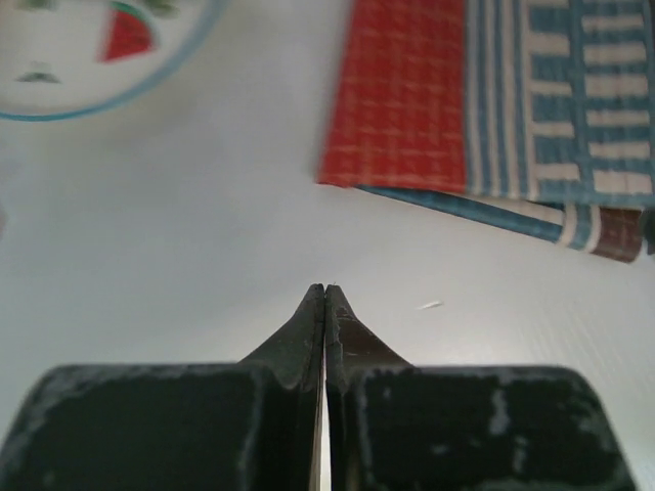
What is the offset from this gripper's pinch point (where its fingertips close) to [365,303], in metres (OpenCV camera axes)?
(0.023, 0.015, 0.084)

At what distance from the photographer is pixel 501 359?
0.235 meters

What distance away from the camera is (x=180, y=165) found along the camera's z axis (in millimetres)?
232

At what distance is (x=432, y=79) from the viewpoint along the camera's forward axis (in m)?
0.225

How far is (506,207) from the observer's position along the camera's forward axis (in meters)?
0.226

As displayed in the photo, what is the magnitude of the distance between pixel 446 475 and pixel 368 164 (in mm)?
199

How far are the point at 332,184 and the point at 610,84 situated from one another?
176 millimetres

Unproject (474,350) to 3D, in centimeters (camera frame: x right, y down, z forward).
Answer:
(8.5, 6.1, 23.4)

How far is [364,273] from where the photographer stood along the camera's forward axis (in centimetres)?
23.4

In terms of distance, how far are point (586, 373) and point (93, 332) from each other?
0.292m

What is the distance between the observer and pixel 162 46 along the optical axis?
0.229 metres

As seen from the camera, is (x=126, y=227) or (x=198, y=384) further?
(x=126, y=227)

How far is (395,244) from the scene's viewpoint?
0.234m

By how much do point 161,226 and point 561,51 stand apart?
26.0 cm

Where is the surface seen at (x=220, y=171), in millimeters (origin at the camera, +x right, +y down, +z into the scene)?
(-64, -44, 233)

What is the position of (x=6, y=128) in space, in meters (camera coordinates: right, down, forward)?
(-0.189, -0.069, 0.230)

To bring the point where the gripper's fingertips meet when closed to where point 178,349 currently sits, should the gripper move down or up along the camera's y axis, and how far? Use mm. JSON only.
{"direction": "down", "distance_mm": 41}

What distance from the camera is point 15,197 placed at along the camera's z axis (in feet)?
0.754

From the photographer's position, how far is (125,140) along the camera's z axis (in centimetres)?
23.2

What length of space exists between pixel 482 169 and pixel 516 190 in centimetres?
2.3

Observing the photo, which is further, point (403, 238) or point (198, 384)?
point (403, 238)

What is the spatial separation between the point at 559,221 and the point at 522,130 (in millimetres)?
57

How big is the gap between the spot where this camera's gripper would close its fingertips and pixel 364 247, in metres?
0.089

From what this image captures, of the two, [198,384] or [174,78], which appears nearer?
[198,384]

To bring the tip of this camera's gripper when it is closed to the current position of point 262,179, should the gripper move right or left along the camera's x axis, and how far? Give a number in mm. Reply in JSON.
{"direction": "left", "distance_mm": 38}
